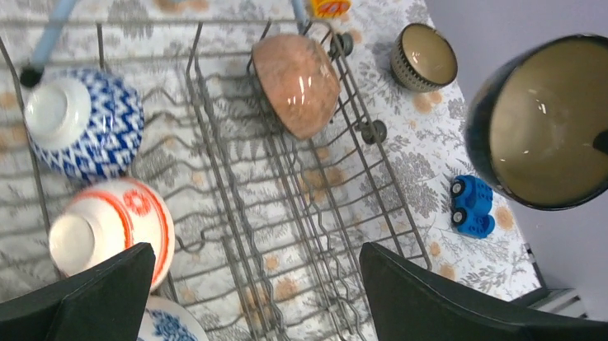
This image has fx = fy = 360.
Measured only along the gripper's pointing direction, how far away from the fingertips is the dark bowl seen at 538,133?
Approx. 0.140 metres.
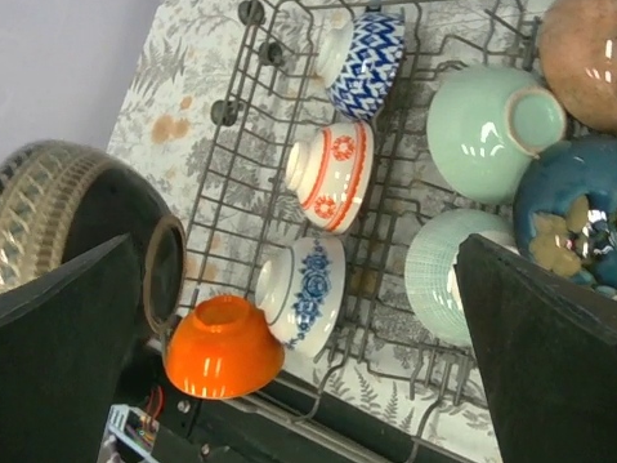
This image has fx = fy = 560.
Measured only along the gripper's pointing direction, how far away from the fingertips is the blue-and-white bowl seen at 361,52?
Approx. 0.339 metres.
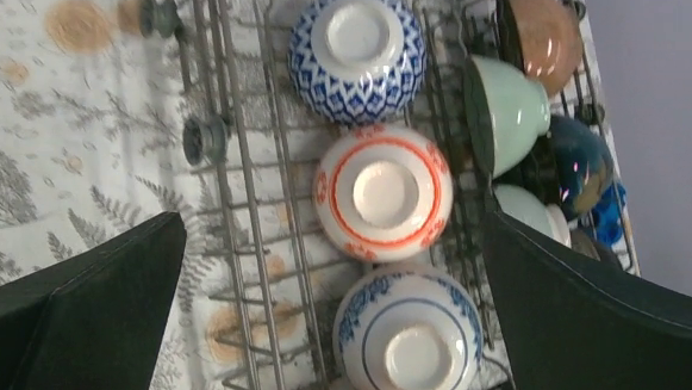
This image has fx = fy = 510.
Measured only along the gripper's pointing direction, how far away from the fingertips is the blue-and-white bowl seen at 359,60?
Approx. 0.212 metres.
